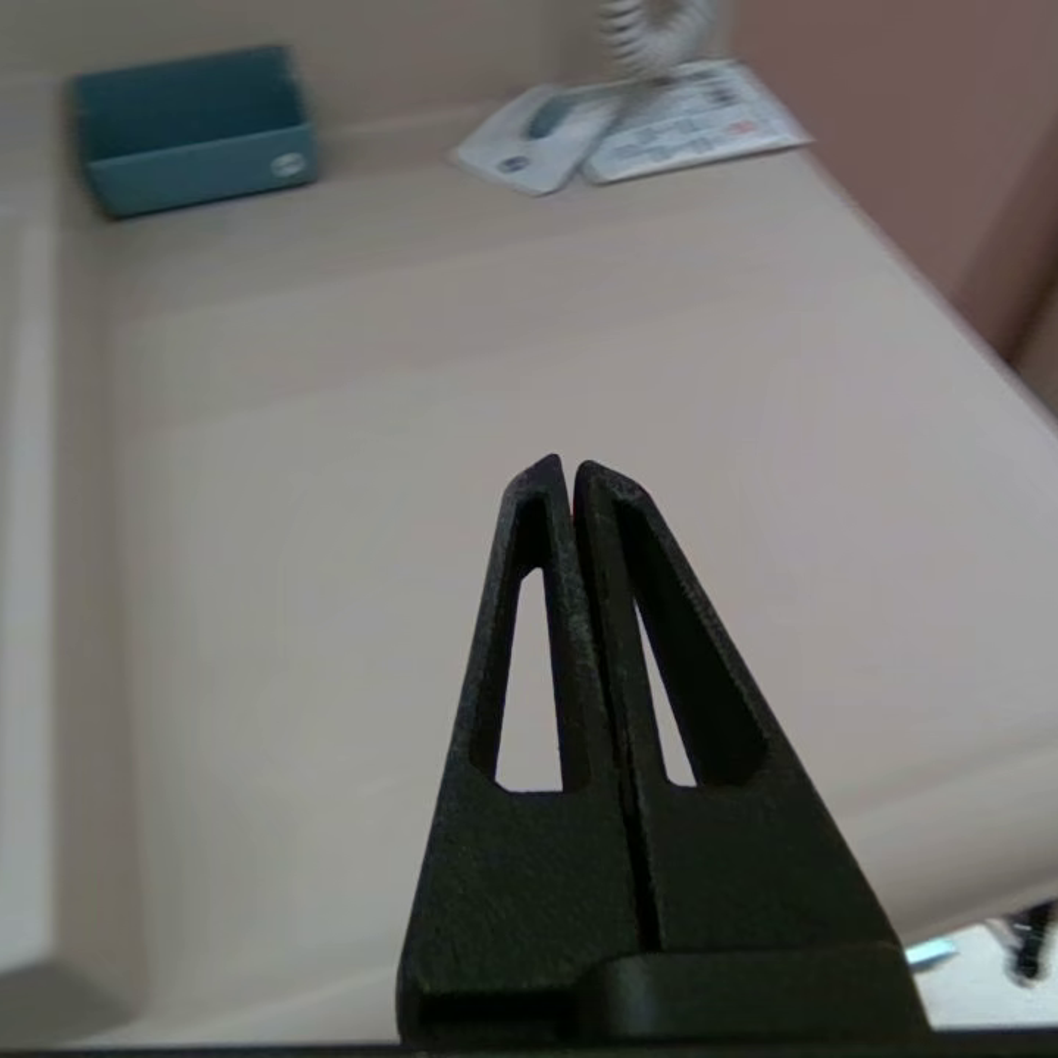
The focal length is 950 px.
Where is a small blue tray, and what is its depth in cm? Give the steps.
Location: (196, 130)
Opposite edges: (182, 60), (206, 203)
Size in the image = sqrt((206 - 182)**2 + (203 - 60)**2) = 145 px
Actual size ~ 7.5 cm
Depth = focal length * actual size / size in the image = 950 * 7.5 / 145 = 49.1 cm
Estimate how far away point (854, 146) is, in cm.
67.0
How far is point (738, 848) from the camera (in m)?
0.076
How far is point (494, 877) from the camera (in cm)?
7.4
